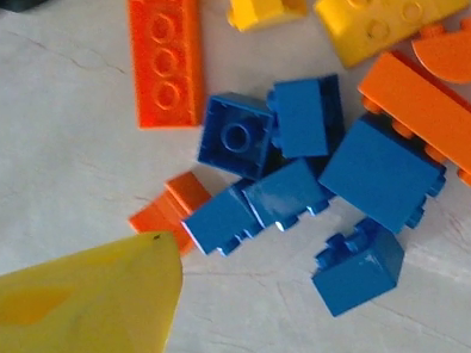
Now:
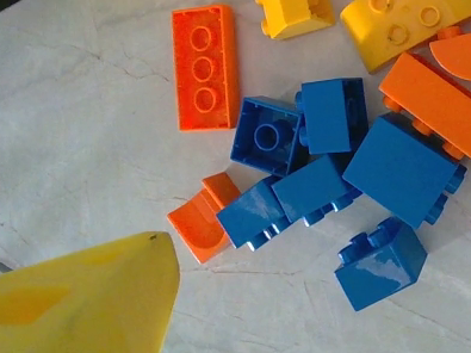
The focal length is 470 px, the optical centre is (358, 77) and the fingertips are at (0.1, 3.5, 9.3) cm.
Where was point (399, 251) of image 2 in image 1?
[378, 255]
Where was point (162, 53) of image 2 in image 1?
[116, 42]
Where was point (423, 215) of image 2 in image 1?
[404, 219]
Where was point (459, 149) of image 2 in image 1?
[441, 153]
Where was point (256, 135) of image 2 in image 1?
[225, 135]
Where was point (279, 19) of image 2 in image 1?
[248, 11]
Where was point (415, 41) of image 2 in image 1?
[395, 37]
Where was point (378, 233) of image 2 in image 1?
[357, 237]
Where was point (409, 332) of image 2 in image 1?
[386, 329]
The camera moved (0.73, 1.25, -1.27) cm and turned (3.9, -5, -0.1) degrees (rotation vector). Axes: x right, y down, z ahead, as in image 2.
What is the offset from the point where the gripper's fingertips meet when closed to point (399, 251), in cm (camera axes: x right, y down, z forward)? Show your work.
Match in image 1: (378, 255)
Lens distortion: small
Without the rotation = (378, 255) rotated by (-3.9, 5, 0.1) degrees = (420, 294)
Shift in y = 294 - 251 = 43 px
Pixels from centre = 294 - 77 = 217 px
Depth = (focal length * move down - pixels from centre * move ahead) / shift = (470 * 1.25 - 217 * (-1.27)) / 43 = (587.5 - (-275.59)) / 43 = 863.09 / 43 = 20.1 cm
Right of the camera = (x - centre x) * depth / focal length = (399 - 358) * 20.1 / 470 = 1.8 cm
Down from the camera = (y - centre y) * depth / focal length = (251 - 77) * 20.1 / 470 = 7.4 cm
From the fingertips = (right, down, depth) - fingertips = (1.8, 7.4, 20.1) - (0.1, 3.5, 9.3) = (1.7, 3.9, 10.8) cm
If I closed now, would that point be between the fingertips? no
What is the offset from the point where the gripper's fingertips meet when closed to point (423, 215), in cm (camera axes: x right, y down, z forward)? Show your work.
Match in image 1: (404, 219)
Lens distortion: small
Without the rotation = (404, 219) rotated by (-3.9, 5, 0.1) degrees = (447, 257)
Shift in y = 257 - 215 = 42 px
Pixels from centre = 257 - 77 = 180 px
Depth = (focal length * move down - pixels from centre * move ahead) / shift = (470 * 1.25 - 180 * (-1.27)) / 42 = (587.5 - (-228.6)) / 42 = 816.1 / 42 = 19.4 cm
Right of the camera = (x - centre x) * depth / focal length = (423 - 358) * 19.4 / 470 = 2.7 cm
Down from the camera = (y - centre y) * depth / focal length = (215 - 77) * 19.4 / 470 = 5.7 cm
From the fingertips = (right, down, depth) - fingertips = (2.7, 5.7, 19.4) - (0.1, 3.5, 9.3) = (2.6, 2.2, 10.1) cm
If I closed now, would that point be between the fingertips? no
